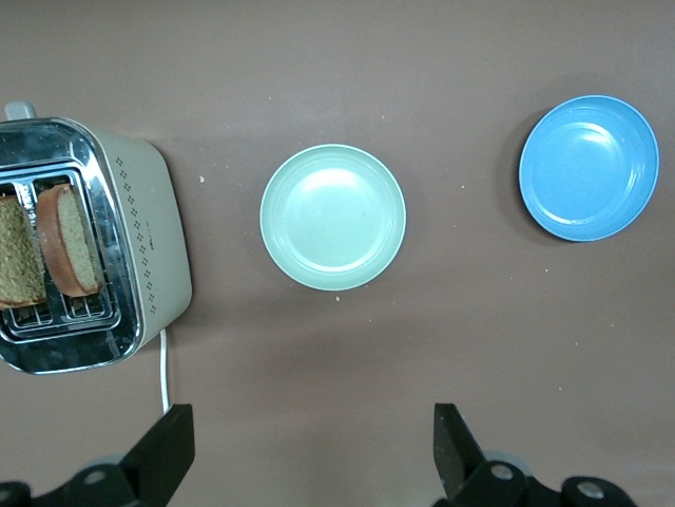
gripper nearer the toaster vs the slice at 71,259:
The slice
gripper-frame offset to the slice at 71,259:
Left: 9.0 inches, up: 1.7 inches and forward: 7.8 inches
